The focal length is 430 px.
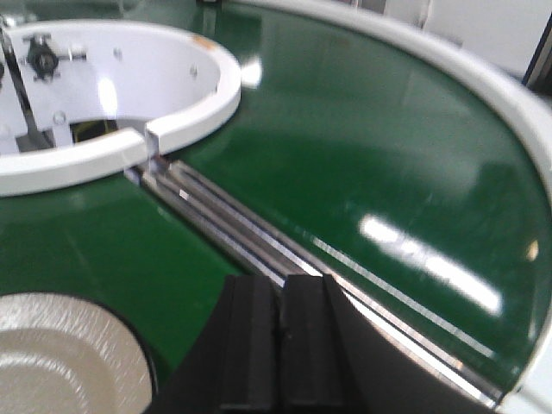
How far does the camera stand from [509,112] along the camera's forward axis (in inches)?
30.47

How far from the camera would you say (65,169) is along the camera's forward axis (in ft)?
1.763

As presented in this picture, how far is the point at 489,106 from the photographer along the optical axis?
33.11 inches

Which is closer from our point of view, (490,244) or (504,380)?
(504,380)

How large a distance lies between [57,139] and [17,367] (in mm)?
807

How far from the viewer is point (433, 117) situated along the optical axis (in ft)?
2.587

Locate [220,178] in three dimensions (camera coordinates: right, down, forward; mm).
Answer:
(-79, -24, 599)

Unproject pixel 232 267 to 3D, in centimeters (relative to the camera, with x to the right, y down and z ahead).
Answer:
(-4.8, 8.0, 46.5)

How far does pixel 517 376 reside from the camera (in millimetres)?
376

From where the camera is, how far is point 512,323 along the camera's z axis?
0.430 metres

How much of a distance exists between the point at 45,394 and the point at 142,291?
0.409 ft

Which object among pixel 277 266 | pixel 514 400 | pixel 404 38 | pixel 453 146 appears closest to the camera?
pixel 514 400

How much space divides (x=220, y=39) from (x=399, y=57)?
441 mm

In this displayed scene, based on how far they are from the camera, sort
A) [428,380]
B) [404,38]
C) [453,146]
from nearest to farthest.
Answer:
[428,380]
[453,146]
[404,38]

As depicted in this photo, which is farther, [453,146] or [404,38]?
[404,38]

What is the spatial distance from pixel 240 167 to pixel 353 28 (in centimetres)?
77.2

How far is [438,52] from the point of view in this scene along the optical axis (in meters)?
1.004

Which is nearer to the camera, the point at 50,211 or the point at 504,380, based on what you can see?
the point at 504,380

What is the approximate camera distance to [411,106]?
0.824 meters

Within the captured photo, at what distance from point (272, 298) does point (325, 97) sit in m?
0.767

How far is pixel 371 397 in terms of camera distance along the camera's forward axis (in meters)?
0.070

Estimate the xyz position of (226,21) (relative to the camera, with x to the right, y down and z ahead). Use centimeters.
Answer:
(-13.7, -47.6, 117.0)

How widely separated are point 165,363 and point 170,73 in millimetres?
751
